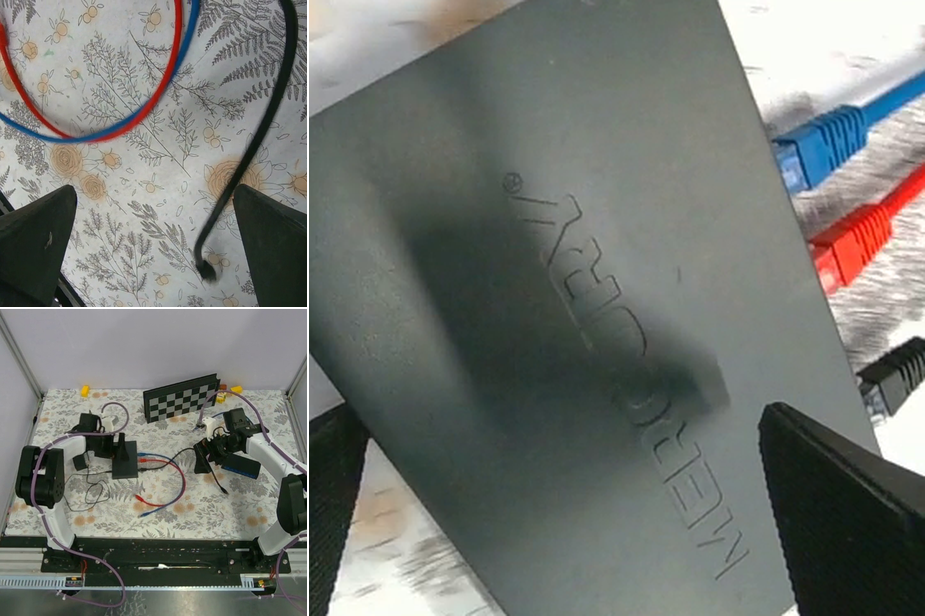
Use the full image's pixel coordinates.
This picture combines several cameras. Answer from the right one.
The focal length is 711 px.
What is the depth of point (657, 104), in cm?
13.4
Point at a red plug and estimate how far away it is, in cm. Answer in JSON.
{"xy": [858, 237], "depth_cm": 17.9}
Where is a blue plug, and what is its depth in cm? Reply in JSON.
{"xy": [824, 142], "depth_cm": 17.0}
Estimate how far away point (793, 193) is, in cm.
17.0
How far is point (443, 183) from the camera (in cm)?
12.2
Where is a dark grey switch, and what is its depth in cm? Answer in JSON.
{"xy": [566, 348], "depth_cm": 13.8}
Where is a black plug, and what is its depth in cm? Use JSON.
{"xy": [899, 373], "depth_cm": 19.4}
